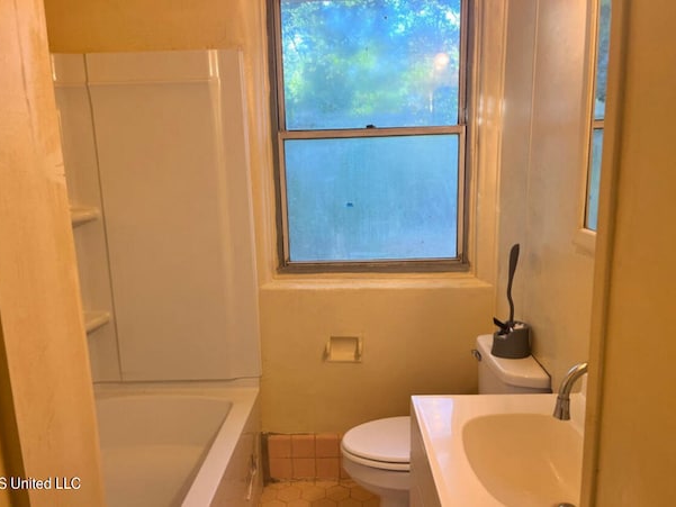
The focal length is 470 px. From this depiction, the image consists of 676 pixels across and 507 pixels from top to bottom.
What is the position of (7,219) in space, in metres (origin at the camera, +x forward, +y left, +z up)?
(0.47, 0.33, 0.03)

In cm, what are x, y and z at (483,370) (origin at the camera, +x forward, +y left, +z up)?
(165, -51, -41)

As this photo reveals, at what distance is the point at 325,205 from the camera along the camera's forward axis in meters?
2.08

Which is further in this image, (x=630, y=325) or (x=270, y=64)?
(x=270, y=64)

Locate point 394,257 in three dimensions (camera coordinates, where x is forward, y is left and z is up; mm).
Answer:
(2110, -251, -20)

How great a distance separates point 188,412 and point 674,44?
6.63 feet

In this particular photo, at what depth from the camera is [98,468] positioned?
657 mm

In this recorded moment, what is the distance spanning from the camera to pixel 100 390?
6.73 ft

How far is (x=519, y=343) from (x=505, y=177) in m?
0.66

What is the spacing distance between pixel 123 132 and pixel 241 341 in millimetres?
967

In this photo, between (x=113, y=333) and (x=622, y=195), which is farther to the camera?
(x=113, y=333)

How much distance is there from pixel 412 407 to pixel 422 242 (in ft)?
3.19

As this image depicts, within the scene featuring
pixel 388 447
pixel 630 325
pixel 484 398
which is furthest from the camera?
pixel 388 447

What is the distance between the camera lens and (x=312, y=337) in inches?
79.6

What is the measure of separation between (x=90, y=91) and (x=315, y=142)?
0.90m

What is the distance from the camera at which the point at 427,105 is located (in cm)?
198

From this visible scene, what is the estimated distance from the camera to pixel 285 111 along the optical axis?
6.63 feet

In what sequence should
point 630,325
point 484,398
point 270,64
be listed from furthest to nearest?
point 270,64 > point 484,398 > point 630,325

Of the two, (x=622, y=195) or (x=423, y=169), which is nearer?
(x=622, y=195)

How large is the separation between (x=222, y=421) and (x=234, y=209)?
2.87ft

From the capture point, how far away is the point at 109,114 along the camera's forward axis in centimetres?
183

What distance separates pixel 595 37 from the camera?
3.74 ft

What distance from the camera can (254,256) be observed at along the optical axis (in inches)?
77.0
